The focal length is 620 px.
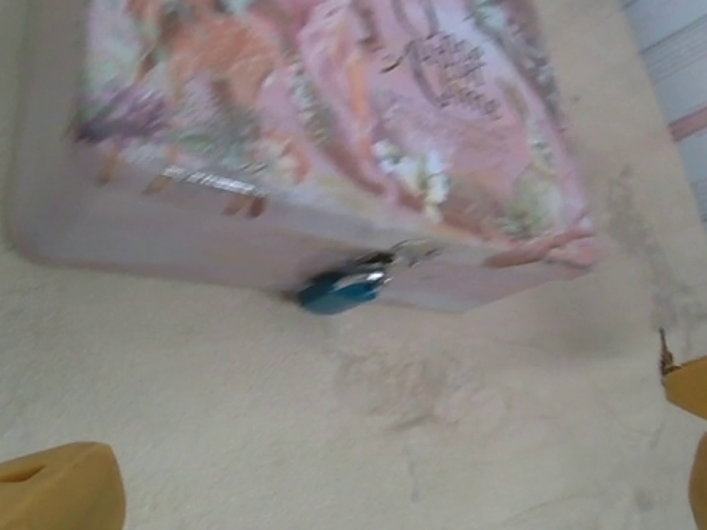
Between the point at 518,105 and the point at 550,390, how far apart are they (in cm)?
18.4

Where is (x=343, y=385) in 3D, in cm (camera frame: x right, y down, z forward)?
(-0.4, 5.5, 28.6)

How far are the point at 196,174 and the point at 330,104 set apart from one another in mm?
64

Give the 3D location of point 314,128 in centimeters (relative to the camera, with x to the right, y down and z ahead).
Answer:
(-1.3, -4.5, 20.4)

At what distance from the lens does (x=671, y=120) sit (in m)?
0.76

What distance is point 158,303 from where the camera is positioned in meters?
0.24

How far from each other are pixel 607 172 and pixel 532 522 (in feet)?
1.10

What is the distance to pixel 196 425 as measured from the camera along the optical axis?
0.781 ft

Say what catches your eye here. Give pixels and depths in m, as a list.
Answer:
- padlock (341,287): 0.251 m

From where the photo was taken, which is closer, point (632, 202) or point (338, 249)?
point (338, 249)

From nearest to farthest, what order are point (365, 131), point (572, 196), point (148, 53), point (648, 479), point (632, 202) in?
point (148, 53), point (365, 131), point (572, 196), point (648, 479), point (632, 202)

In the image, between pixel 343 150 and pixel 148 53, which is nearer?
pixel 148 53

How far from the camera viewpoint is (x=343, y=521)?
26.4 centimetres

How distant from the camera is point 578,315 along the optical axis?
17.14 inches

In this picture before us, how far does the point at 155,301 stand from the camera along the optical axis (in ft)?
0.80

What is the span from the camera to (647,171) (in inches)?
24.19

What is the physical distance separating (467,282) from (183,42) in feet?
0.54

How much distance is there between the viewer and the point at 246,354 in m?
0.26
